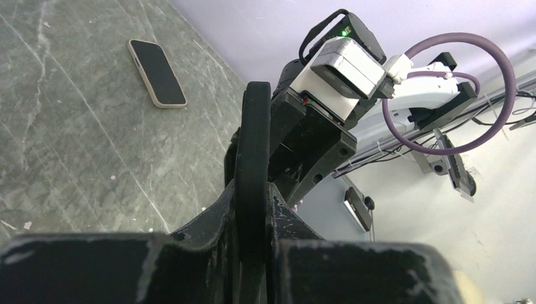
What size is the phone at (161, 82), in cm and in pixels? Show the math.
Real size ≈ 15.3 cm
Endpoints: (141, 40), (173, 107)
Apparent size = sqrt((173 - 141)^2 + (107 - 40)^2) = 74 px
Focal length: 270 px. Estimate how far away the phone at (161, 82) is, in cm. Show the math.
Depth = focal length * real size / apparent size = 270 * 15.3 / 74 = 55.8 cm
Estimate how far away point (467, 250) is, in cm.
123.2
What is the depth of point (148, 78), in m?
0.513
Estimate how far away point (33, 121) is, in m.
0.350
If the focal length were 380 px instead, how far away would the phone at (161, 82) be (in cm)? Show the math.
Depth = focal length * real size / apparent size = 380 * 15.3 / 74 = 78.6 cm
